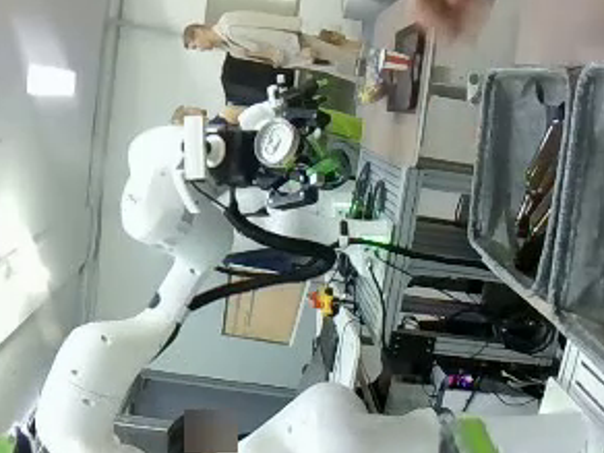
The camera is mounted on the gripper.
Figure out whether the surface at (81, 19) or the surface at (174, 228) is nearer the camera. the surface at (174, 228)
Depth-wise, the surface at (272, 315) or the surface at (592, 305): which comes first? the surface at (592, 305)
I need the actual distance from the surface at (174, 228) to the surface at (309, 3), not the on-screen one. 15.4 ft
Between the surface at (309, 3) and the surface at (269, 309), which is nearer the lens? the surface at (269, 309)
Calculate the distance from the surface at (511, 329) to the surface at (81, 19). 12.1 ft
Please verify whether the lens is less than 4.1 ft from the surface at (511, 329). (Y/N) N
